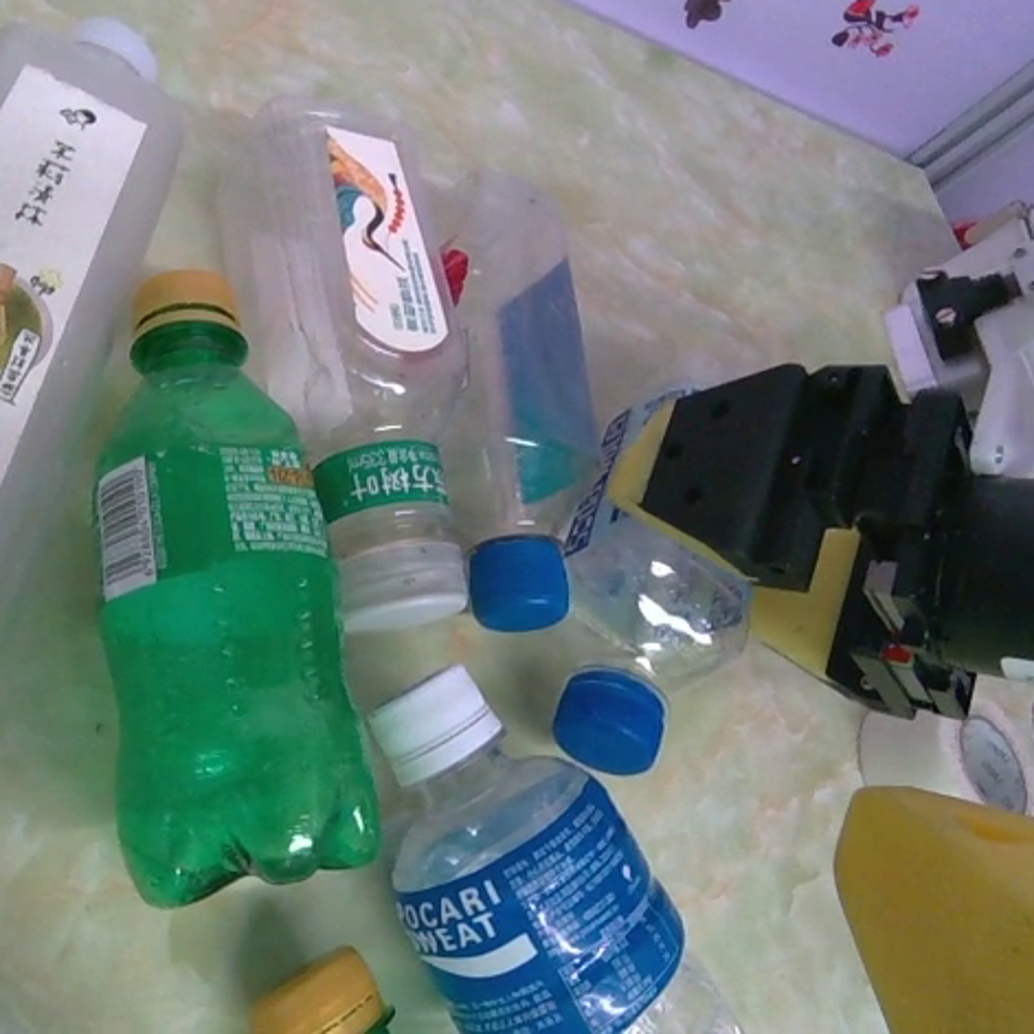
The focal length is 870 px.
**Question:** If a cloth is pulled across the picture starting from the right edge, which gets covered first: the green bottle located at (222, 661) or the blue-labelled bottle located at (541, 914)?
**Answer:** the blue-labelled bottle

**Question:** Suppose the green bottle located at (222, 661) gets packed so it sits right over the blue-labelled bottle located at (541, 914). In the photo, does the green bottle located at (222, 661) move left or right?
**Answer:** right

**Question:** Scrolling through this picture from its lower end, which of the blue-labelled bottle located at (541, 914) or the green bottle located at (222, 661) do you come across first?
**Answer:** the blue-labelled bottle

